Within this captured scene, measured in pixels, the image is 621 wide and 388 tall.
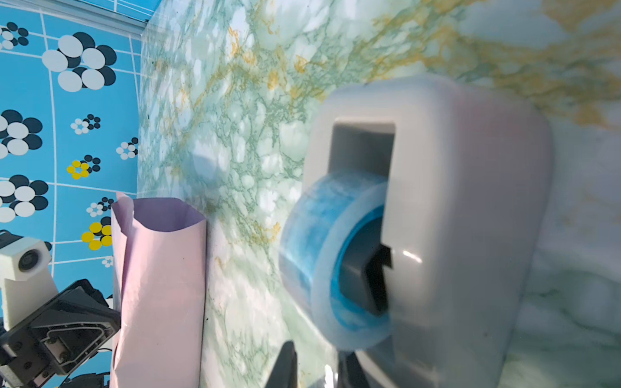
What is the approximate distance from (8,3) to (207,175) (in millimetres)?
744

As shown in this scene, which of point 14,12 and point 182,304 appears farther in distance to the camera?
point 14,12

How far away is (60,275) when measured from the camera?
787 millimetres

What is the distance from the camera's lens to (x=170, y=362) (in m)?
0.310

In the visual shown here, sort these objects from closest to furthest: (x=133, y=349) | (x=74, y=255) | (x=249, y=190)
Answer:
(x=249, y=190)
(x=133, y=349)
(x=74, y=255)

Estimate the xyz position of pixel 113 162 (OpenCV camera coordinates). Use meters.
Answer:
(-0.545, -0.082, 0.812)

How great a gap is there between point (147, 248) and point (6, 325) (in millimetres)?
186

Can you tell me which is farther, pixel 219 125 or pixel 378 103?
pixel 219 125

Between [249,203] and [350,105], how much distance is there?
6.87 inches

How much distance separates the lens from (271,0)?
0.212 metres

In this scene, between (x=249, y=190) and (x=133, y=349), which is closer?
(x=249, y=190)

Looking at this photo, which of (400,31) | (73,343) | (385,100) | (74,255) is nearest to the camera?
(385,100)

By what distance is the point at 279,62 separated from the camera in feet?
0.659

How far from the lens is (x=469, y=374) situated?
81mm

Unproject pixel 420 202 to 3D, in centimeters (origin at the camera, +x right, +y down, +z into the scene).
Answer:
(2.4, 0.2, 6.3)

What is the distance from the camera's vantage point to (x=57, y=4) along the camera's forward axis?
0.677 m

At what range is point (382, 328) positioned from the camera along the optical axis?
8.2 centimetres

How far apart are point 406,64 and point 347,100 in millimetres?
57

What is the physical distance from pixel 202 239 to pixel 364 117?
27.8cm

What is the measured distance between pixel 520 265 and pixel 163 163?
53.9cm

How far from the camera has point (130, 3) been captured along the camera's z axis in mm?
664

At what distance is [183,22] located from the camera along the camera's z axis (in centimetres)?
40.8

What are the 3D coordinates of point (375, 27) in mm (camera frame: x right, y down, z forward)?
(30, -73, 133)
